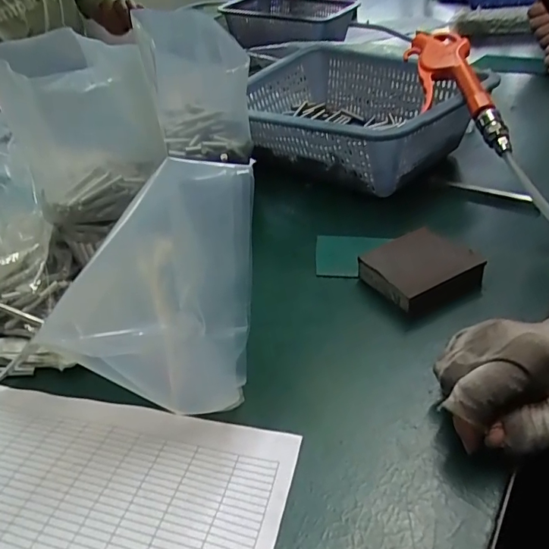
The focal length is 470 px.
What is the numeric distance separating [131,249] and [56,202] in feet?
0.705

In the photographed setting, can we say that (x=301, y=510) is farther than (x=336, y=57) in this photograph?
No

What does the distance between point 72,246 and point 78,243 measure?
12 millimetres

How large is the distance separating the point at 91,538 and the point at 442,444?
0.212 metres

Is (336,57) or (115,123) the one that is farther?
(336,57)

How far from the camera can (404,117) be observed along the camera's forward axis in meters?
0.686

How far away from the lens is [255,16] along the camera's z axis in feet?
4.195

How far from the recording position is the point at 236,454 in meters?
0.301

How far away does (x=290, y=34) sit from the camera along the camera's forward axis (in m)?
1.116

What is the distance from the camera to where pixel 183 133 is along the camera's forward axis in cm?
55.3

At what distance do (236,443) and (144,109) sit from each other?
32.5 centimetres

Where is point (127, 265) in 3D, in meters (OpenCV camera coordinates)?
(-0.086, -0.005, 0.271)

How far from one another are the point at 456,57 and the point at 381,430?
430 millimetres

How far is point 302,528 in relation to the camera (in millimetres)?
256

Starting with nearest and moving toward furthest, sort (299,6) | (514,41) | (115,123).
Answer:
(115,123) → (514,41) → (299,6)

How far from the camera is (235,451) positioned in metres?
0.302

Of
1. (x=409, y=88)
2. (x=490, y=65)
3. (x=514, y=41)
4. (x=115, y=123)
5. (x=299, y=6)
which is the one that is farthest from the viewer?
(x=299, y=6)

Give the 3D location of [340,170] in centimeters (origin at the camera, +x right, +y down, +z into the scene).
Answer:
(7.9, -12.5, 55.6)

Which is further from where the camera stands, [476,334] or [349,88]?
[349,88]

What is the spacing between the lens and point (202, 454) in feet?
0.986

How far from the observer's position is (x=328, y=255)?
0.455 m

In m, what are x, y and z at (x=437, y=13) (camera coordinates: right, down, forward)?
(0.739, -1.182, 2.105)

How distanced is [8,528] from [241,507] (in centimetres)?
13.3
